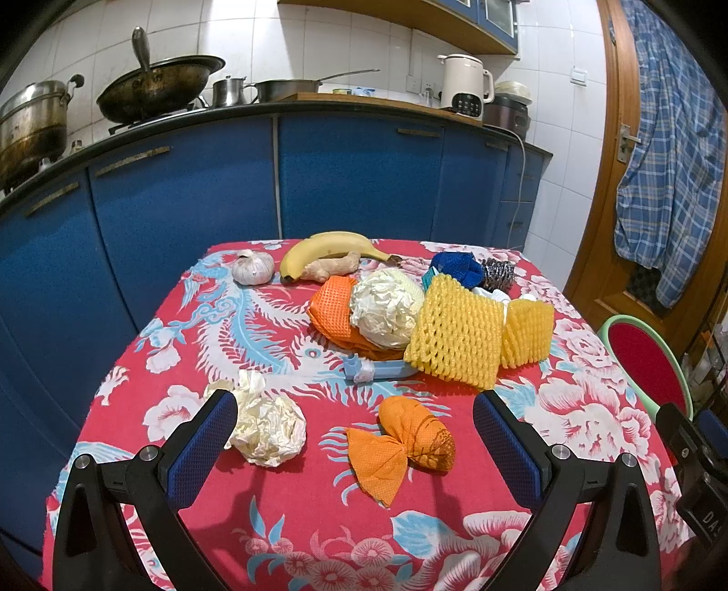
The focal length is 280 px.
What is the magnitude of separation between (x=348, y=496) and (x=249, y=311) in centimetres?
21.5

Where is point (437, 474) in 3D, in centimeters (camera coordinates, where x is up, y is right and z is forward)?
(-10.5, 5.1, 15.3)

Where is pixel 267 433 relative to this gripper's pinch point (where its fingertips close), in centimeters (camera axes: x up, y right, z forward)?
(-3.4, -5.1, 1.2)

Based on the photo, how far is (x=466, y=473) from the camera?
0.153 metres

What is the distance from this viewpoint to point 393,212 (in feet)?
2.326

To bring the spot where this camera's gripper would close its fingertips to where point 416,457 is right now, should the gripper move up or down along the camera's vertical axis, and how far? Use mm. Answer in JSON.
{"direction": "down", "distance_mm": 54}

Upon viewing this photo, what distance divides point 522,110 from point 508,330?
130.6 cm

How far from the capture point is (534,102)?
34.66 inches

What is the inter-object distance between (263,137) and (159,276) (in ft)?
1.135

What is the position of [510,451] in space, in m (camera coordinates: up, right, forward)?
(-0.046, 0.050, 0.074)

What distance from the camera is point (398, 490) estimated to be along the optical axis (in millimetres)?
145

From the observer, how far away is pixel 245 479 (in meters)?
0.145

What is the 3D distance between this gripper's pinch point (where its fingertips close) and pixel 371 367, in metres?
0.080

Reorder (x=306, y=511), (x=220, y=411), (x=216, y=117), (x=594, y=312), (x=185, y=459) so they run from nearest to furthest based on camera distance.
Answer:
1. (x=185, y=459)
2. (x=220, y=411)
3. (x=306, y=511)
4. (x=216, y=117)
5. (x=594, y=312)

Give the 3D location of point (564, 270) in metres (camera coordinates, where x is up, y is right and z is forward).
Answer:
(0.203, 1.029, 1.115)

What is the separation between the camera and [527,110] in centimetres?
88.4

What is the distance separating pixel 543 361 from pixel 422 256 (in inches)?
9.44

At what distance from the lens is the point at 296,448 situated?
0.473 feet

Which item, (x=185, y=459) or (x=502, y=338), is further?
(x=502, y=338)

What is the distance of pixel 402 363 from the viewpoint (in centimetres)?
22.4

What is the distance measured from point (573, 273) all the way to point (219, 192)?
142.7 cm

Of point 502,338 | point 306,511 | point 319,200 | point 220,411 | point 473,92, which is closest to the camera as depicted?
point 220,411

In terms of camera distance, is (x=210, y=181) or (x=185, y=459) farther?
(x=210, y=181)

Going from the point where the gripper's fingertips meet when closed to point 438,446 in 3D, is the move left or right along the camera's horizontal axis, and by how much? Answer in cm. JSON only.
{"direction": "right", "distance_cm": 4.9}

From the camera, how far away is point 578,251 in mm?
994

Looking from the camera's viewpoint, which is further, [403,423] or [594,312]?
[594,312]

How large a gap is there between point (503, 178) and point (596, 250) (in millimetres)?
575
